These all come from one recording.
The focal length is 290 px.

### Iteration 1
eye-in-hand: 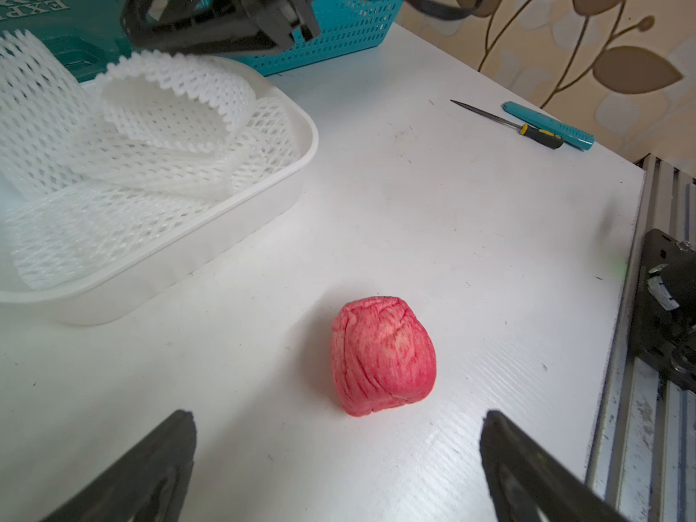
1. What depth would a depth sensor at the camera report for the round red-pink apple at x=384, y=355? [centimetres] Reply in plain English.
Its depth is about 16.6cm.
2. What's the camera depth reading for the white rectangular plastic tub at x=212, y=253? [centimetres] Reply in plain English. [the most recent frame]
Around 23.5cm.
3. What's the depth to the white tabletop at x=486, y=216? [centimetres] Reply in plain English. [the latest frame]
It's roughly 34.1cm from the lens.

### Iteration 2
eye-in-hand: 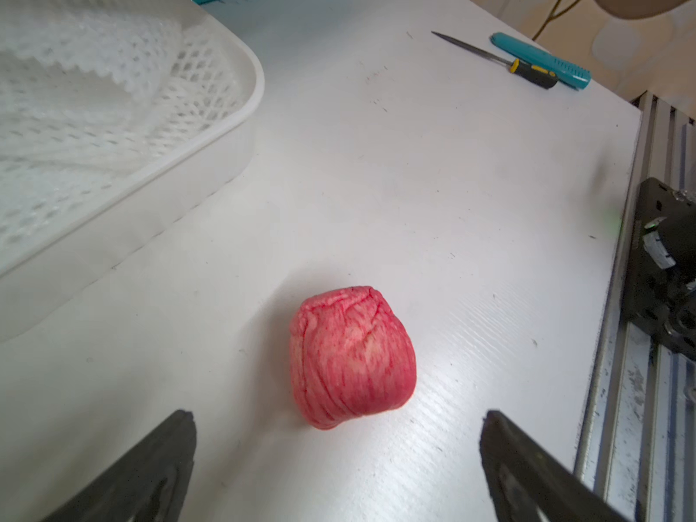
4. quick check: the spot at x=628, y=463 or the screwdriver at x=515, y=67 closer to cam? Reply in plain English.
Closer: the spot at x=628, y=463
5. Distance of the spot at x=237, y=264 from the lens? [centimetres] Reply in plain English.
It's 20.4cm away.

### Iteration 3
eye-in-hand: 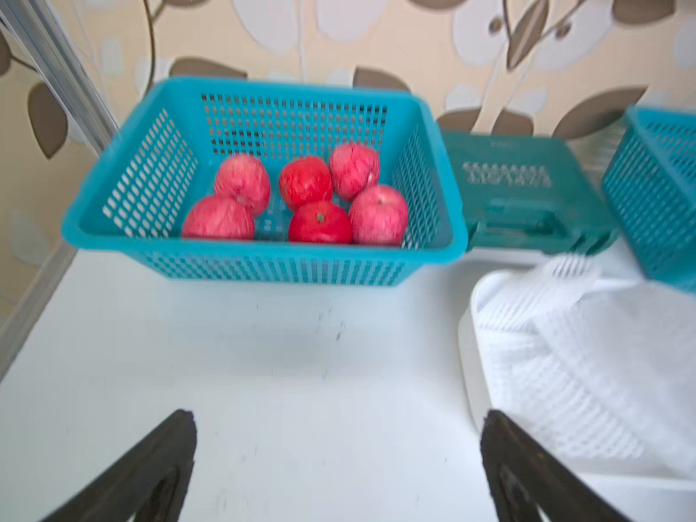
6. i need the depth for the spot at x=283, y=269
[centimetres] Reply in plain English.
Somewhere near 30.2cm.
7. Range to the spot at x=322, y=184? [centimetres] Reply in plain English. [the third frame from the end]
31.2cm.
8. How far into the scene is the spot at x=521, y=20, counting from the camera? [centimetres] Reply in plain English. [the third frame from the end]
Estimated at 51.4cm.
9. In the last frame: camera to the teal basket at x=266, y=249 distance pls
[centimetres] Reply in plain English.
The camera is 23.9cm from the teal basket at x=266, y=249.
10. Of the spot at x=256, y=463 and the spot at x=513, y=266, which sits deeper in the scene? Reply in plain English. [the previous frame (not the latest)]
The spot at x=513, y=266 is further away.
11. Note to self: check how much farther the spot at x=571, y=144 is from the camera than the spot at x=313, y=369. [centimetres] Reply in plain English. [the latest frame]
Roughly 21.2cm.
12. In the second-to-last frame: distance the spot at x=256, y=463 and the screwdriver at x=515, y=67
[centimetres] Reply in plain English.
Straight line: 48.9cm.
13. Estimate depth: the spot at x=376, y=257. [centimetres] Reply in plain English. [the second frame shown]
About 23.2cm from the camera.
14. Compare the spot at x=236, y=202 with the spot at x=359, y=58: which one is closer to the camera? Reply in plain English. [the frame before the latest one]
The spot at x=236, y=202 is in front.
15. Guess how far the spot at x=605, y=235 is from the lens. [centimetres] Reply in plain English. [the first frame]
36.9cm.
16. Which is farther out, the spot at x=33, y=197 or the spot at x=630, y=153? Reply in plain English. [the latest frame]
The spot at x=630, y=153.
